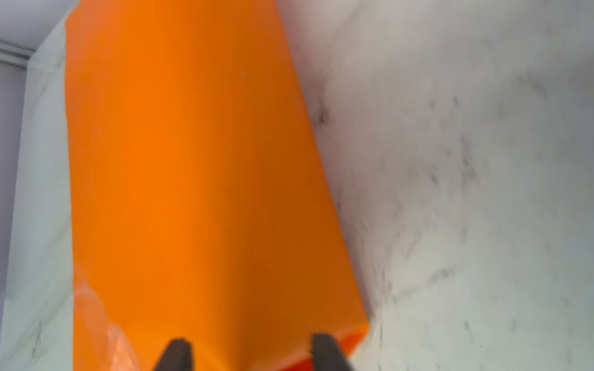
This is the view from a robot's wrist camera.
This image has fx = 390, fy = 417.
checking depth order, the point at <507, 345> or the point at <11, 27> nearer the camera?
point at <507, 345>

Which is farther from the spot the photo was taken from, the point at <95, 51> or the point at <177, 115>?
point at <95, 51>

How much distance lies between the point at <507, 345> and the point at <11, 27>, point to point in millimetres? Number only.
740

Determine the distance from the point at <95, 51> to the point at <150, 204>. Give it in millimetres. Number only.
108

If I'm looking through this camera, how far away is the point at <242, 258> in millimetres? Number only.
147

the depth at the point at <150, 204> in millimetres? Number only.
163

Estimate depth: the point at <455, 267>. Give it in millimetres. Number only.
164

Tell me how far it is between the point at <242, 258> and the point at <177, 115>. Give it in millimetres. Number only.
64

